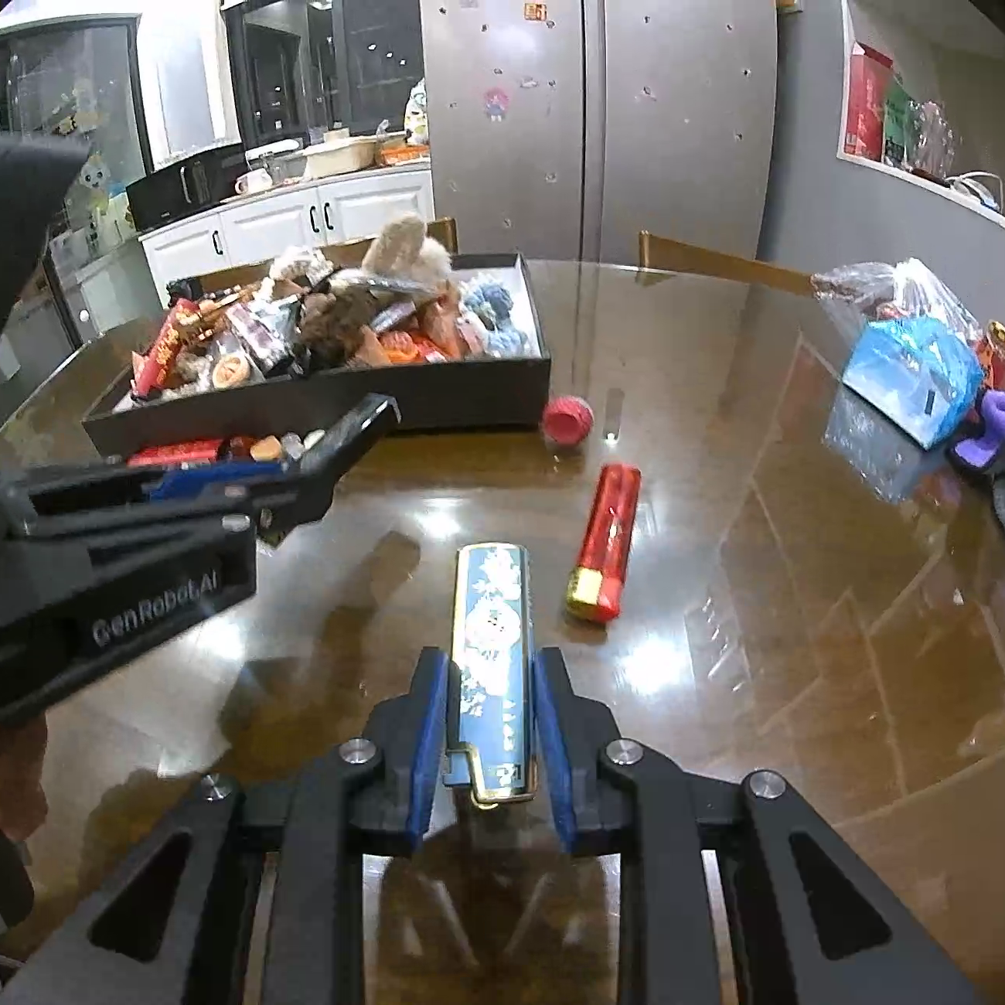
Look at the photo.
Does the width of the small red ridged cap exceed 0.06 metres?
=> nope
